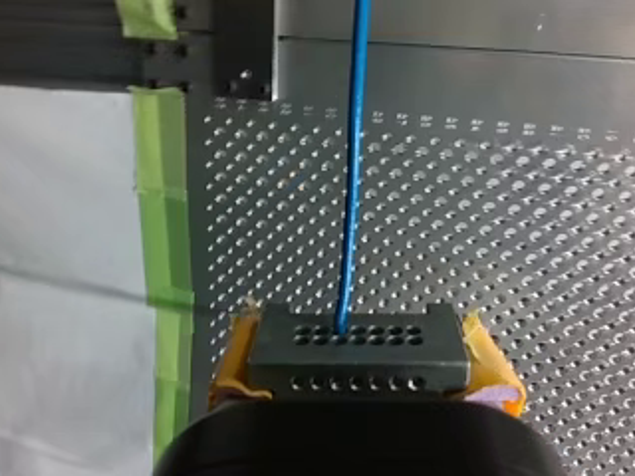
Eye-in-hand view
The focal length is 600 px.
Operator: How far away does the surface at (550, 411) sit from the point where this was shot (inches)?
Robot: I'd say 20.8 inches.
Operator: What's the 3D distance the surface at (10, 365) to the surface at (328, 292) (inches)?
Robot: My estimate is 16.2 inches.
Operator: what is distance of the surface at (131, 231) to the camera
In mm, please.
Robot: Close to 596 millimetres.
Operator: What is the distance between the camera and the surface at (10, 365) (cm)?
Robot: Looks like 71.2 centimetres.
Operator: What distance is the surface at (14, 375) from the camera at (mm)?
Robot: Roughly 717 millimetres.
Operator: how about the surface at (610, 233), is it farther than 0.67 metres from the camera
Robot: No.
